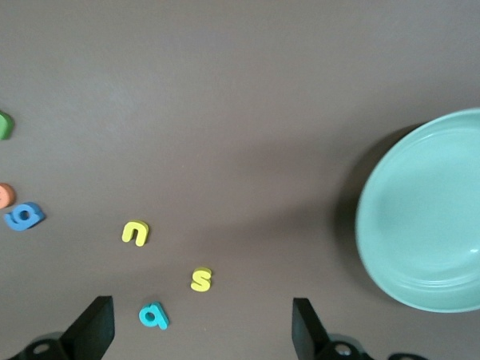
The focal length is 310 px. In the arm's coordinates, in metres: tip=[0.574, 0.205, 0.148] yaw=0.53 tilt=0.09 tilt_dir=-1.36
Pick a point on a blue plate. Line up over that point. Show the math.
Blue plate: pixel (418, 215)
Where the gripper would land: (218, 220)
Gap right in the picture ≈ 0.202 m
Gap up in the picture ≈ 0.003 m
Picture right, in the arm's axes = (cos(yaw), sin(yaw)) = (cos(0.53), sin(0.53)) = (0.863, 0.506)
Picture up, in the arm's axes = (-sin(yaw), cos(yaw)) = (-0.506, 0.863)
Move = gap right × picture right + gap up × picture up = 0.202 × (0.863, 0.506) + 0.003 × (-0.506, 0.863) = (0.173, 0.105) m
Target = tip + move = (0.574, 0.205) + (0.173, 0.105) = (0.747, 0.310) m
Distance to move = √(0.173² + 0.105²) = 0.202 m
Already lined up (within 0.02 m)? 0.202 ≥ 0.02, so no
